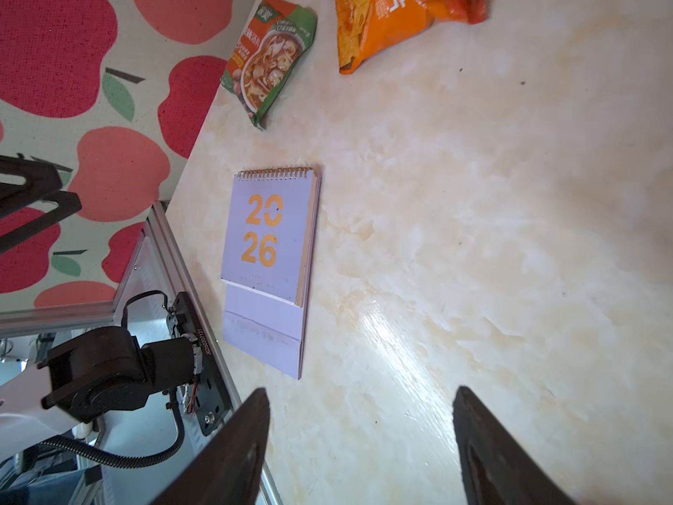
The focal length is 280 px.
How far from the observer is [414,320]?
235mm

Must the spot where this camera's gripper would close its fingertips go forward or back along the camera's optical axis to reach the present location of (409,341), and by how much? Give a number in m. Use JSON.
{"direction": "forward", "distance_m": 0.142}

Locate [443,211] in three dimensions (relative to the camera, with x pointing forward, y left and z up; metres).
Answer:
(0.223, -0.088, 0.032)

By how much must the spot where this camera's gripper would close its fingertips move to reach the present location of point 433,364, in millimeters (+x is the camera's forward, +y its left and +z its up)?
(128, -70, -36)

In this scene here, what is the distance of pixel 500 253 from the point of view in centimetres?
19.6

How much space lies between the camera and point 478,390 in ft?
0.67

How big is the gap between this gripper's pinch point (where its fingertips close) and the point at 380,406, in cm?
17.8

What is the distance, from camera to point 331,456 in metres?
0.28

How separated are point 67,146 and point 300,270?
454mm

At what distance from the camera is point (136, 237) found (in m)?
0.64

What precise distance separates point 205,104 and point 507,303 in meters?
0.57

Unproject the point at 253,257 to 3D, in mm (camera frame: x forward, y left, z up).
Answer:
(361, 102, -5)

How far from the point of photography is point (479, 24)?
0.21m

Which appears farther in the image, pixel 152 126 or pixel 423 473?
pixel 152 126

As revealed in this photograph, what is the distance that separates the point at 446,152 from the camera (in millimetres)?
224

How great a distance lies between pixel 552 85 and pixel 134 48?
542 millimetres

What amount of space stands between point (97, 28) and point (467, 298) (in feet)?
1.84

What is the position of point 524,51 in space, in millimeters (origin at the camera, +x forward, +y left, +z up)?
(190, -137, 136)

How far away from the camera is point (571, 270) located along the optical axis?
0.17 metres

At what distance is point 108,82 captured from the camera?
17.50 inches

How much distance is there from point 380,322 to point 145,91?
0.51 metres

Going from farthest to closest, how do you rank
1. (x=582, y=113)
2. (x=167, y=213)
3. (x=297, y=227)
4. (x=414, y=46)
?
1. (x=167, y=213)
2. (x=297, y=227)
3. (x=414, y=46)
4. (x=582, y=113)

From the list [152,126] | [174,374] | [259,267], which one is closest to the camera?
[259,267]

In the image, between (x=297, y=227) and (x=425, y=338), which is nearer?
(x=425, y=338)

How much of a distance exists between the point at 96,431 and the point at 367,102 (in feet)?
2.87

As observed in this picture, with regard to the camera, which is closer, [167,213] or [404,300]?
[404,300]

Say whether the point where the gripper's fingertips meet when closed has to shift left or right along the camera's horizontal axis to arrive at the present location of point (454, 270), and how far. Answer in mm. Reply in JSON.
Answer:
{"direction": "right", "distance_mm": 86}
